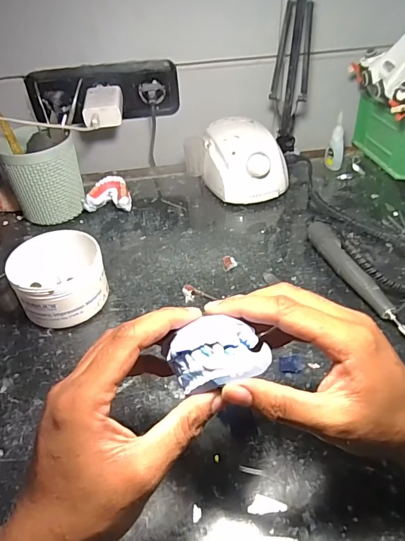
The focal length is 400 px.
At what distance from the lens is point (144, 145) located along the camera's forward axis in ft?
2.21

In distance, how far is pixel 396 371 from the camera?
23.6cm

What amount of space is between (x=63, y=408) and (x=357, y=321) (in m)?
0.17

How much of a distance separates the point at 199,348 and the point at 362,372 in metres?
0.09

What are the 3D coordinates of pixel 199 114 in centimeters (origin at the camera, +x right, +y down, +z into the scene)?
(-0.5, -25.3, 65.8)

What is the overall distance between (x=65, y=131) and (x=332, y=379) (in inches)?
17.57

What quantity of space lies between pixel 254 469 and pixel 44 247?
28.8 cm

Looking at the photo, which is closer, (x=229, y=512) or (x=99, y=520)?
(x=99, y=520)

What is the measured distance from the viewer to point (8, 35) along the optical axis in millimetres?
559

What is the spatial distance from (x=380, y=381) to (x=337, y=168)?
0.48 metres

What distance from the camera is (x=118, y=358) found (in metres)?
0.22

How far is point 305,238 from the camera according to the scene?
0.51 meters

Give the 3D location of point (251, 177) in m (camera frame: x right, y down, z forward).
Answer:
(0.067, -0.127, 0.551)

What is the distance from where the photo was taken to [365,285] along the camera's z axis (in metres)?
0.42

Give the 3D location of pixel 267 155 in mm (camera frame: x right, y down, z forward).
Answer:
(89, -156, 550)

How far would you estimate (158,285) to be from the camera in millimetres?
462

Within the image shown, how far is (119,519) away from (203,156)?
1.591ft

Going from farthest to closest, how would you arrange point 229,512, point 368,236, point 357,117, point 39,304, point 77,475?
point 357,117
point 368,236
point 39,304
point 229,512
point 77,475

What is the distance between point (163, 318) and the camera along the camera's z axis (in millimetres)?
235

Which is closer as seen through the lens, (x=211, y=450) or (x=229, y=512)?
(x=229, y=512)

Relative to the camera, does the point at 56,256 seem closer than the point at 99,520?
No

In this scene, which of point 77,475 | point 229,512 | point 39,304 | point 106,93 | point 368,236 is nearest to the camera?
point 77,475

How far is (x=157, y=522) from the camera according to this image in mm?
282
